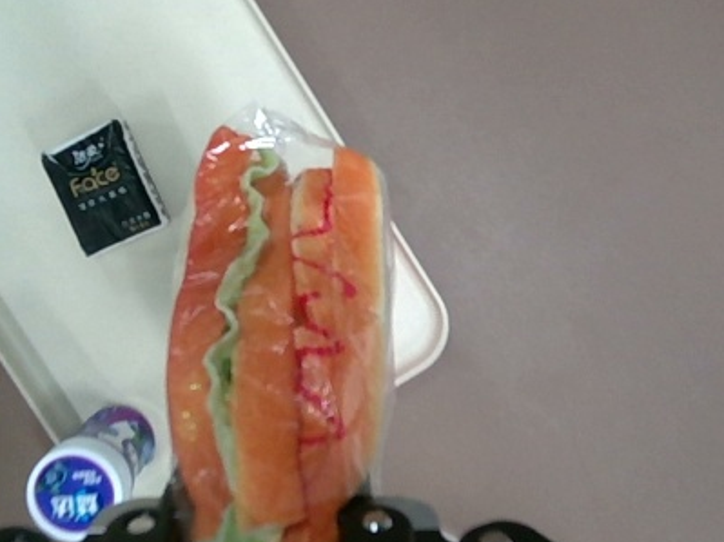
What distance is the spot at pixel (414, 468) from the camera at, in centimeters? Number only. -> 48.5
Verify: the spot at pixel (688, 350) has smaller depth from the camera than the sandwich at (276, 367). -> No.
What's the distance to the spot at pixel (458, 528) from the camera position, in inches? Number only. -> 19.3
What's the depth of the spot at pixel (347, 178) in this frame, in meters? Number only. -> 0.191
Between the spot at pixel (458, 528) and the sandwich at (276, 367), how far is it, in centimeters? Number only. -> 38.5
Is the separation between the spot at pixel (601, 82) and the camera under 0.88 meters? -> Yes.
